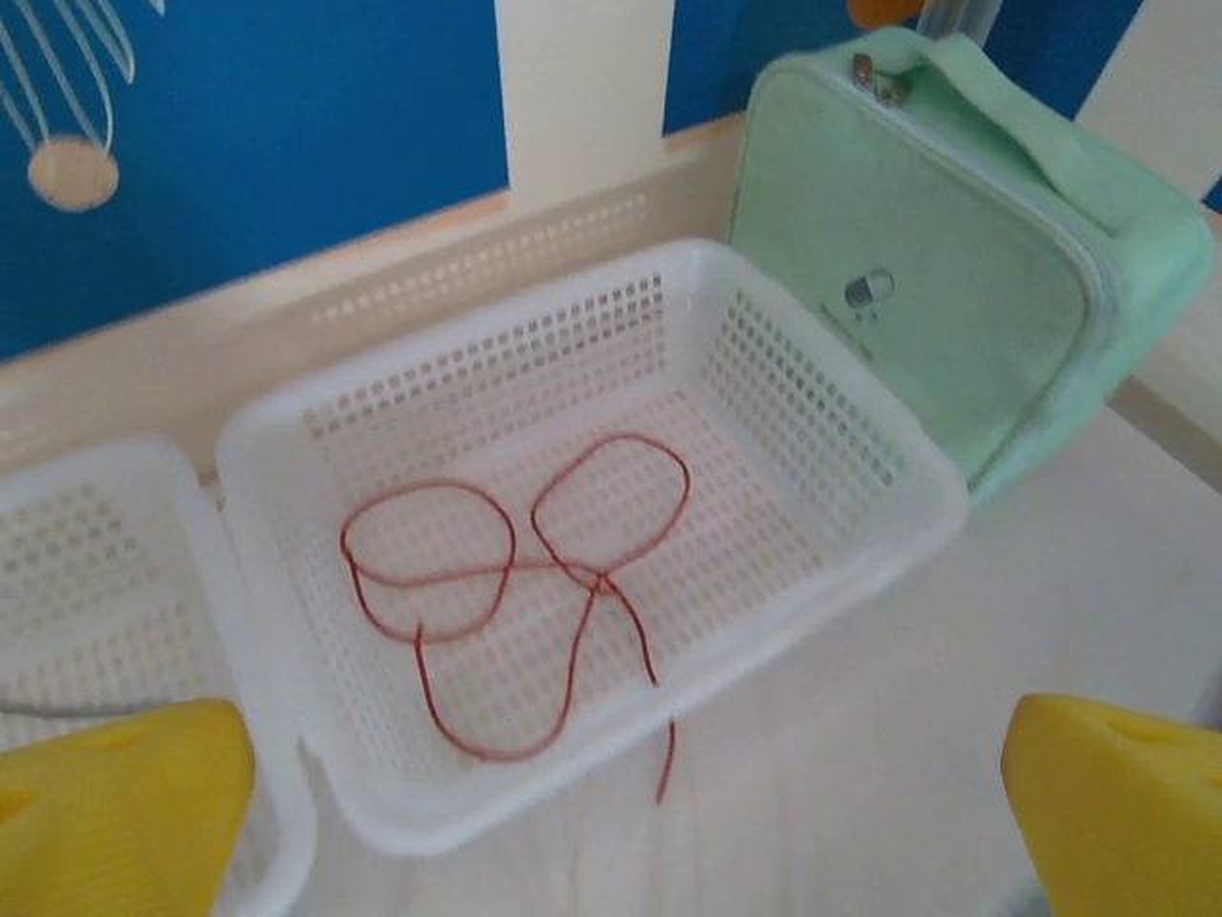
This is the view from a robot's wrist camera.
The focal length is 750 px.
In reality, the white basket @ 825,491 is 35cm wide.
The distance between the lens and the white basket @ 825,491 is 48cm.
